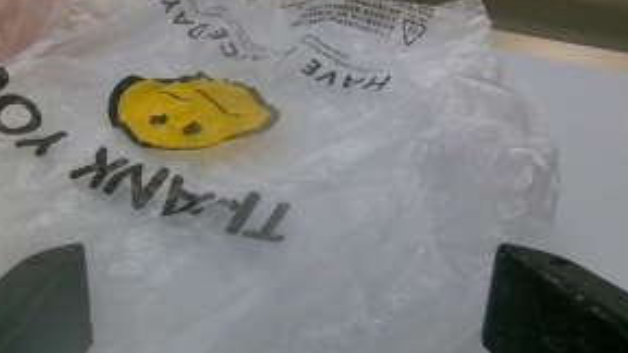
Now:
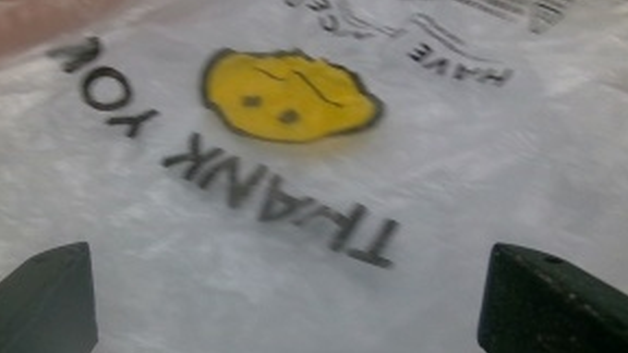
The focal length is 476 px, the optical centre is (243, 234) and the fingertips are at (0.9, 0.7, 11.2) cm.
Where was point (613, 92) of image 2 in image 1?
[474, 88]
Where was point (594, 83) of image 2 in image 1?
[458, 83]
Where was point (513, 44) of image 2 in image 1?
[390, 55]
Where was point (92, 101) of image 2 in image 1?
[1, 126]
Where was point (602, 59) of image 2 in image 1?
[464, 63]
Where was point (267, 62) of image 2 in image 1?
[172, 85]
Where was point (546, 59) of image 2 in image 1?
[418, 66]
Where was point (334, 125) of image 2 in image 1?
[233, 131]
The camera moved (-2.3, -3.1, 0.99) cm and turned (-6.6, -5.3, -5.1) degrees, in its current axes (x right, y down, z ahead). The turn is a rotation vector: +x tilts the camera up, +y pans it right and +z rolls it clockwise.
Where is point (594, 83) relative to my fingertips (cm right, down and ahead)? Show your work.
In image 1: (458, 83)
Lens distortion: small
Corrected for the turn = (458, 83) rotated by (6.6, 5.3, 5.1) degrees = (541, 35)
Parallax in x = 541 - 594 = -53 px
Pixels from centre = 541 - 243 = 298 px
Depth = (focal length * move right - pixels from centre * move ahead) / parallax = (476 * (-2.3) - 298 * 0.99) / (-53) = (-1094.8 - 295.02) / (-53) = -1389.82 / (-53) = 26.2 cm
Right of the camera ≈ 19.5 cm
Down from the camera ≈ -8.5 cm
Offset = (right, down, depth) - fingertips = (19.5, -8.5, 26.2) - (0.9, 0.7, 11.2) = (18.6, -9.2, 15.0) cm
Between the fingers? no
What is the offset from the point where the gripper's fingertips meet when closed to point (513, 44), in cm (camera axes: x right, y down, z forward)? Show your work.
In image 1: (390, 55)
Lens distortion: small
Corrected for the turn = (390, 55) rotated by (6.6, 5.3, 5.1) degrees = (469, -1)
Parallax in y = -1 - 44 = -45 px
Pixels from centre = -1 - 234 = -235 px
Depth = (focal length * move down - pixels from centre * move ahead) / parallax = (476 * (-3.1) - (-235) * 0.99) / (-45) = (-1475.6 - (-232.65)) / (-45) = -1242.95 / (-45) = 27.6 cm
Right of the camera ≈ 15.9 cm
Down from the camera ≈ -11.1 cm
Offset = (right, down, depth) - fingertips = (15.9, -11.1, 27.6) - (0.9, 0.7, 11.2) = (15.0, -11.8, 16.4) cm
Between the fingers? no
